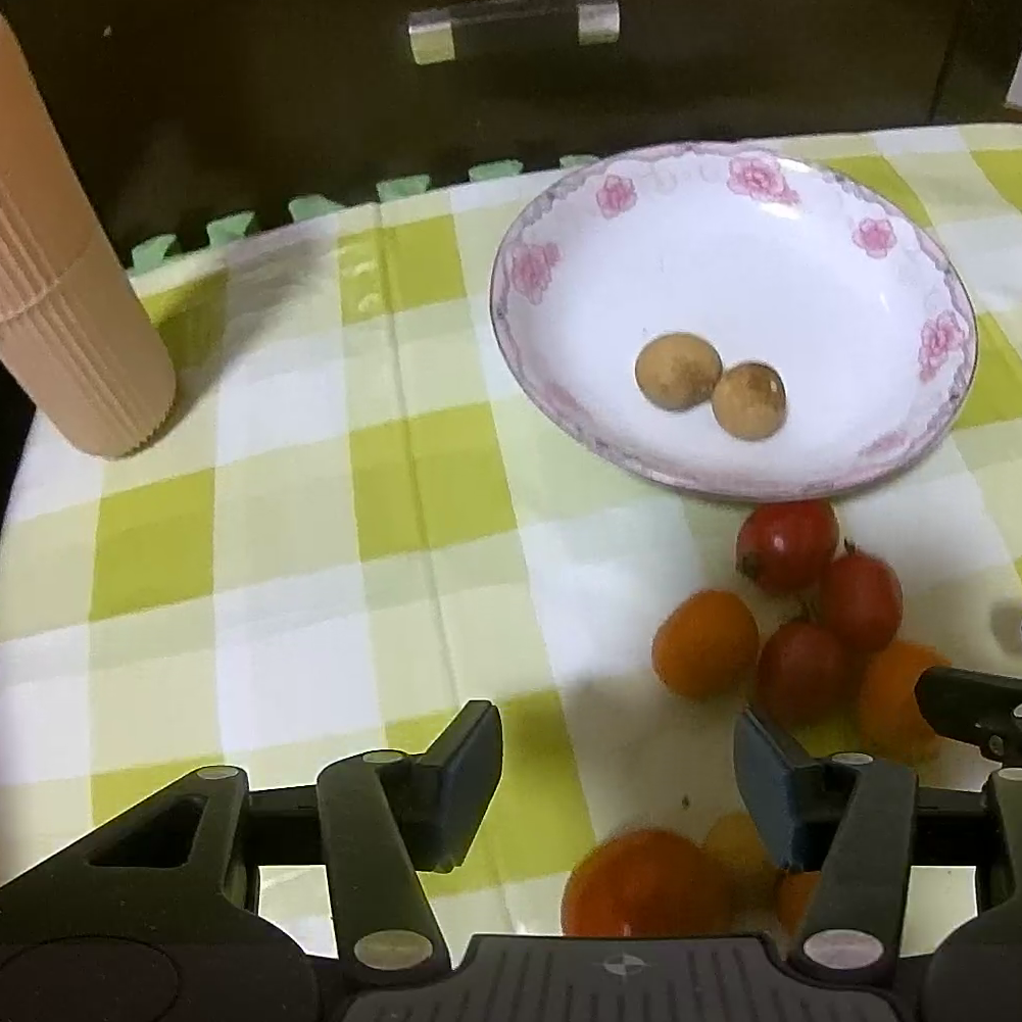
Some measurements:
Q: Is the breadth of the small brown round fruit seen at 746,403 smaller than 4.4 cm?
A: Yep
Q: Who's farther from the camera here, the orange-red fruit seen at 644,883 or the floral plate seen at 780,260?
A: floral plate
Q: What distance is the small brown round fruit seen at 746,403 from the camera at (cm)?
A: 24.6
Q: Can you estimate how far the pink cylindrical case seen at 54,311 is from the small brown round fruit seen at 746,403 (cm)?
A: 23.6
